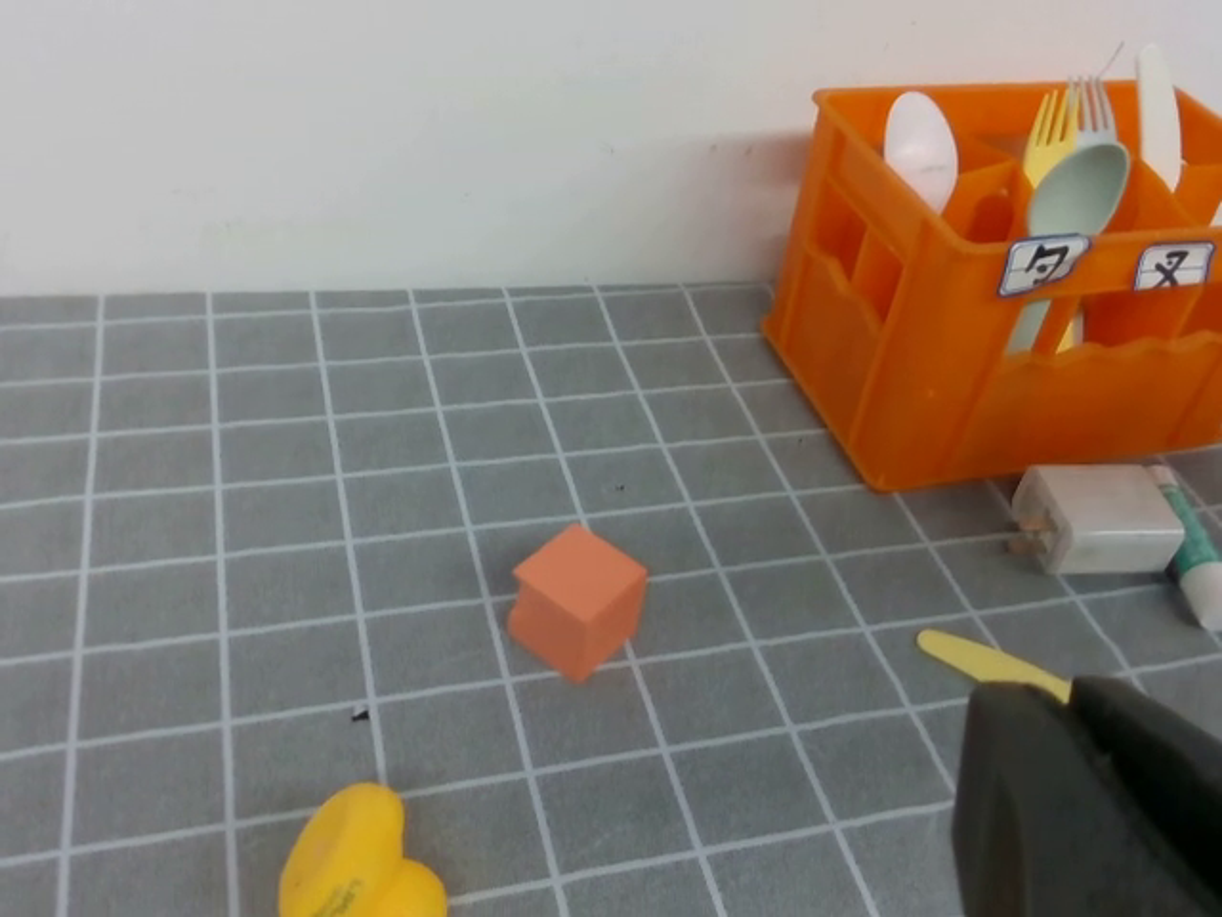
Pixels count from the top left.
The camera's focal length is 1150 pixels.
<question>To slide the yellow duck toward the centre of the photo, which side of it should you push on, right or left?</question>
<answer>Left.</answer>
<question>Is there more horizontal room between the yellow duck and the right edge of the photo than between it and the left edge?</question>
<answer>Yes.</answer>
